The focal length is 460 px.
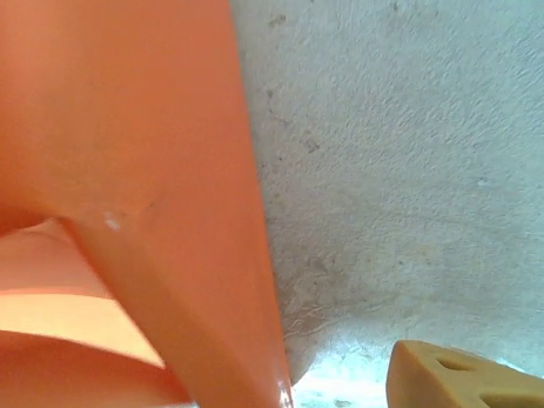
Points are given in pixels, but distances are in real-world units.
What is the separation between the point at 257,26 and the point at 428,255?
69mm

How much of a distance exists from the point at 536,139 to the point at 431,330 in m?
0.049

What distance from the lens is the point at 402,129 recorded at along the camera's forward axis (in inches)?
4.32

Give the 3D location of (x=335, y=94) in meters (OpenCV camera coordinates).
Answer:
(0.015, -0.026, 0.111)

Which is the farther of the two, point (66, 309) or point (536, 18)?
point (66, 309)

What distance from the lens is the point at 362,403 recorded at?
0.400ft

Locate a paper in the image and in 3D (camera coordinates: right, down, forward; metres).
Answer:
[56,69], at (-0.060, -0.037, 0.123)

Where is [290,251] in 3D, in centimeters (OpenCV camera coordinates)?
(0.5, 1.2, 12.0)

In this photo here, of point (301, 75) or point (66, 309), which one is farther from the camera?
point (66, 309)

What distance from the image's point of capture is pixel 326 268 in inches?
4.66

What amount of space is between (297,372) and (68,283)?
70 millimetres

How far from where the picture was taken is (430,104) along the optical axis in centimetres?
10.8

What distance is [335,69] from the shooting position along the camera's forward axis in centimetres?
11.1

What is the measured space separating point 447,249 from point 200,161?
0.064m

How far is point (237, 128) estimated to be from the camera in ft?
0.383

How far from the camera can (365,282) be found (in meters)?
0.117

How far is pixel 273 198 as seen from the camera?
118 millimetres
